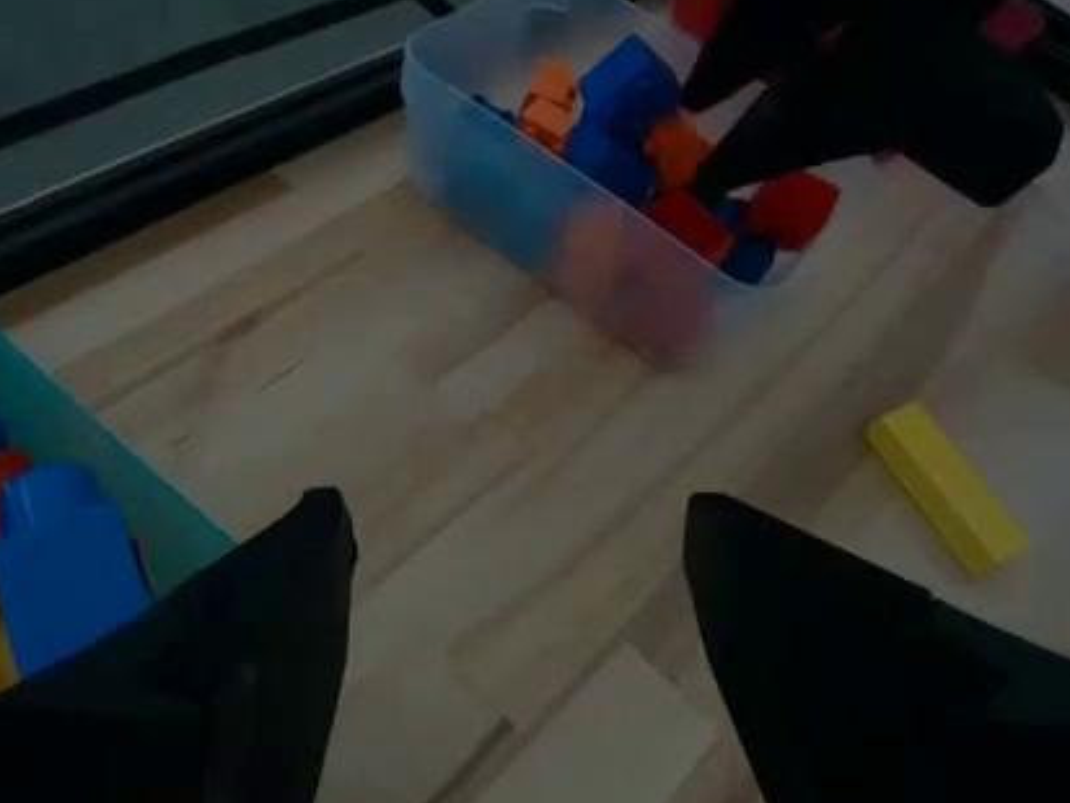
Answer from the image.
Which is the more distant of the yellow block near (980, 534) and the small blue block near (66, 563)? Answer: The yellow block is further.
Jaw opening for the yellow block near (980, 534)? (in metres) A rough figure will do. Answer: My estimate is 0.03 metres.
